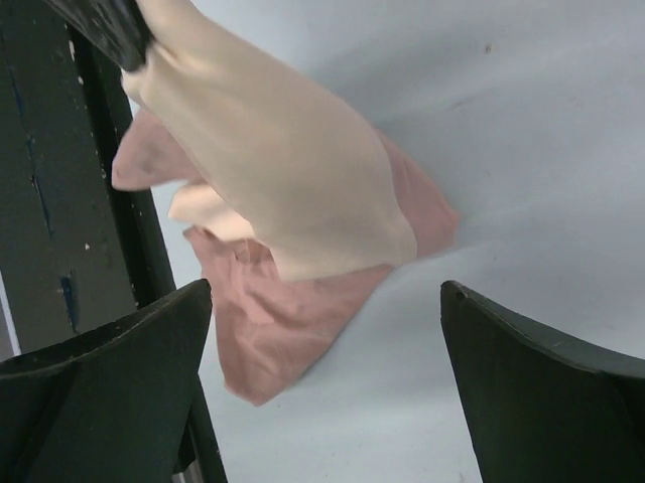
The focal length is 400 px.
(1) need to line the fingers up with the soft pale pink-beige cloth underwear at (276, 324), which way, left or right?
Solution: left
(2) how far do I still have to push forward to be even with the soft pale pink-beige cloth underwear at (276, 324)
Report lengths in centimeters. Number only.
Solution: 3
